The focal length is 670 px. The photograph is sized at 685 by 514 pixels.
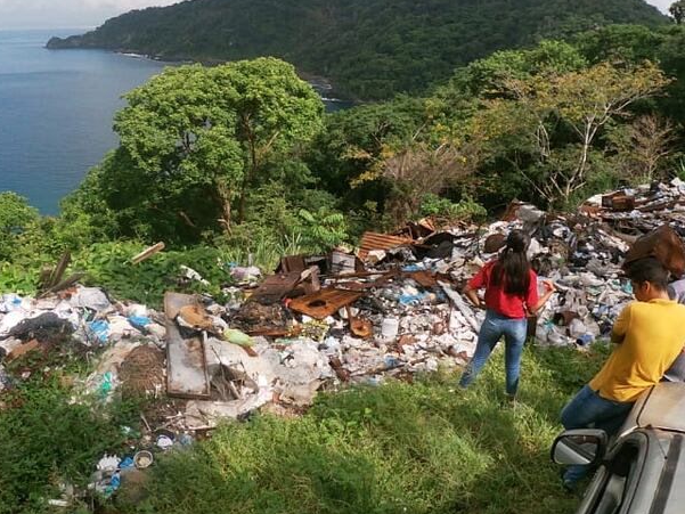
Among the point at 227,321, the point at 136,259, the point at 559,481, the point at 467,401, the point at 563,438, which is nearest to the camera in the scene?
the point at 563,438

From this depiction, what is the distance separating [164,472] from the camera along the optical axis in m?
3.91

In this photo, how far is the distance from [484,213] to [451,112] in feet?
33.3

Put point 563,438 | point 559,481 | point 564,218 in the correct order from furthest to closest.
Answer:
point 564,218 > point 559,481 > point 563,438

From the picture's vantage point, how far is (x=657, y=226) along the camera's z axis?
9250mm

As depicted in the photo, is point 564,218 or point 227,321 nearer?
point 227,321

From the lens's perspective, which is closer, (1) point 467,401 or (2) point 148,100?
(1) point 467,401

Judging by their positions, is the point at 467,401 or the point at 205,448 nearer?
the point at 205,448

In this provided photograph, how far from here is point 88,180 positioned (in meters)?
29.1

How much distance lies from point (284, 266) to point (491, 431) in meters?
3.89

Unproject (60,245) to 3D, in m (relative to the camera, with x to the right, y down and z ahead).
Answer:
(-9.78, -0.41, 22.55)

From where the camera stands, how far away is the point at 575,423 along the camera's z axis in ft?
12.3

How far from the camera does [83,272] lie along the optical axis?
22.9 feet

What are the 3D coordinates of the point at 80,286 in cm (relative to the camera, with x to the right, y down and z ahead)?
(-256, 28, 639)

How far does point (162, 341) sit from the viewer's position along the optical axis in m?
5.39

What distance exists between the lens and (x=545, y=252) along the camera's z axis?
848cm

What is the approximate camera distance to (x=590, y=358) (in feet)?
19.2

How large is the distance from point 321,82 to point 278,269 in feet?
215

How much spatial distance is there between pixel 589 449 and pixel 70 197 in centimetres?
3009

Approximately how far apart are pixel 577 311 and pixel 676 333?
131 inches

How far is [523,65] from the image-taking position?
27015mm

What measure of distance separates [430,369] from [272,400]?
4.56 feet

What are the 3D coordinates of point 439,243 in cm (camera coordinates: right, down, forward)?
(122, -21, 895)
